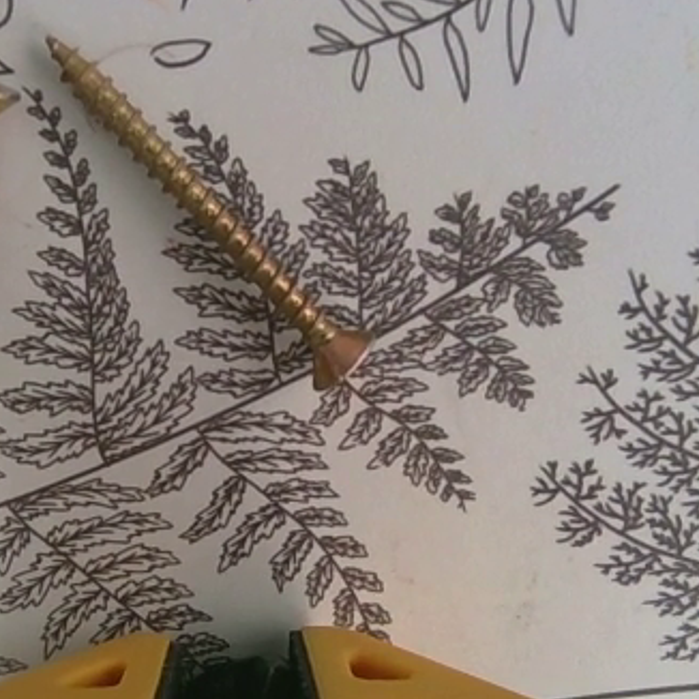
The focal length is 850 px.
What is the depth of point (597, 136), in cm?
7.6
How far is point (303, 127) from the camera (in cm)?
7.6
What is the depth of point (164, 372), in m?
0.08
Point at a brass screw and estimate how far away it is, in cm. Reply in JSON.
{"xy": [341, 348], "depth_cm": 7.6}
